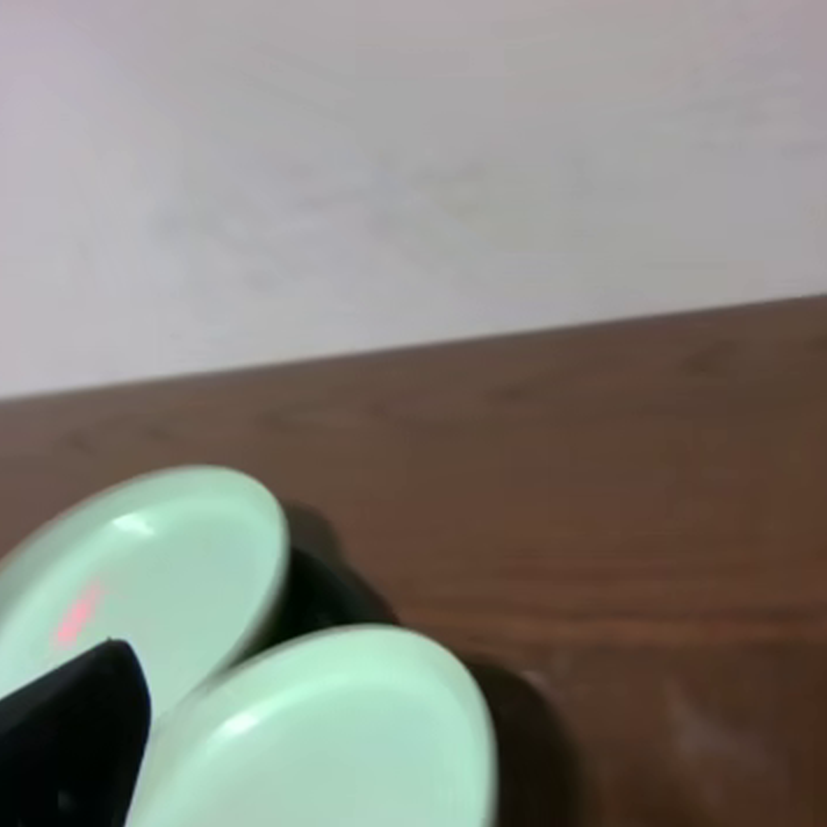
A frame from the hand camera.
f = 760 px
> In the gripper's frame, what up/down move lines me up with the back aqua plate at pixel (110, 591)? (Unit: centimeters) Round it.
Shift 19 centimeters down.
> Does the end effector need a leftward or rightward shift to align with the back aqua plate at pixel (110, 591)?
I'm going with left.
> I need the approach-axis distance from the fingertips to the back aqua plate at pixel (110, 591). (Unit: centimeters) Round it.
Approx. 26 centimeters.
